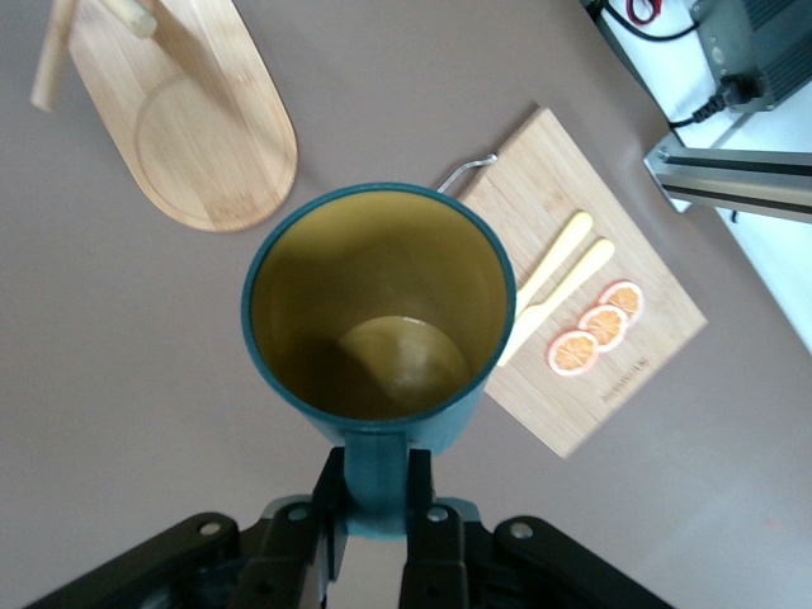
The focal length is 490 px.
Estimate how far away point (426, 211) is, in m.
0.161
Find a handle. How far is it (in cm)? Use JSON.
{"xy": [579, 225], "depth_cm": 49.7}
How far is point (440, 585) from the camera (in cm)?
8.6
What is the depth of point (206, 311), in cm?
46.6
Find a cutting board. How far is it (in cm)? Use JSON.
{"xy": [187, 102], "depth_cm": 39.7}
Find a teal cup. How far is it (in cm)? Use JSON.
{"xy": [378, 292], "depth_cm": 20.8}
